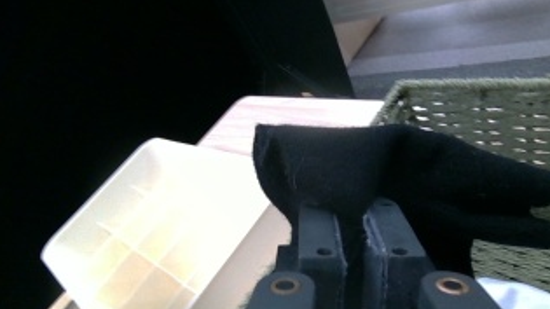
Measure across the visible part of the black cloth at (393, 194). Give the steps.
Real size ~ 8.3 cm
Edge pixels: (261, 183), (532, 207)
Size in pixels = sqrt((532 - 261)**2 + (207 - 183)**2) = 272 px
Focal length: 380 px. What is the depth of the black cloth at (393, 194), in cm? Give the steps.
Distance from the camera = focal length * real size / size in pixels = 380 * 8.3 / 272 = 11.6 cm
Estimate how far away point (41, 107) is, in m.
1.117
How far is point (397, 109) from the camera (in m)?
0.262
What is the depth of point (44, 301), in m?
1.208
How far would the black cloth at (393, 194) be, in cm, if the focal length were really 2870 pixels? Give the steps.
Distance from the camera = focal length * real size / size in pixels = 2870 * 8.3 / 272 = 87.6 cm
